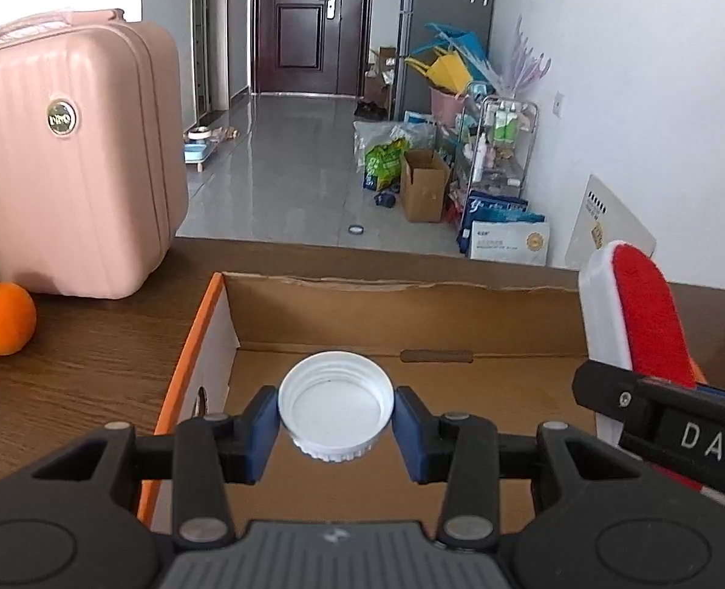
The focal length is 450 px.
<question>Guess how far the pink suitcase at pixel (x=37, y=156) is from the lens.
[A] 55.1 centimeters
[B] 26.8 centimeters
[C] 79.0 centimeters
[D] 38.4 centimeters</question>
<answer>[B]</answer>
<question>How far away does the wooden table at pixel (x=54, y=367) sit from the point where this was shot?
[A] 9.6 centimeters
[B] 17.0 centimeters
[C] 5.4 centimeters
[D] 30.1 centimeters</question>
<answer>[D]</answer>
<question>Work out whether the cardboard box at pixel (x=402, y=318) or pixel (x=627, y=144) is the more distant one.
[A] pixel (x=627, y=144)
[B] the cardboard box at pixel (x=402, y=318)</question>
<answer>[A]</answer>
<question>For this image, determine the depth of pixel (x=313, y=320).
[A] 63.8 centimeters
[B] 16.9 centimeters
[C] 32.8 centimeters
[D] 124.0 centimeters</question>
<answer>[C]</answer>
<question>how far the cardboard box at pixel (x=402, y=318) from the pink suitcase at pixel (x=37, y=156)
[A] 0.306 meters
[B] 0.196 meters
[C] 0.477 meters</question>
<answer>[A]</answer>
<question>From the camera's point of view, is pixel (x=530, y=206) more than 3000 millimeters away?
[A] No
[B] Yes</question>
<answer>[A]</answer>
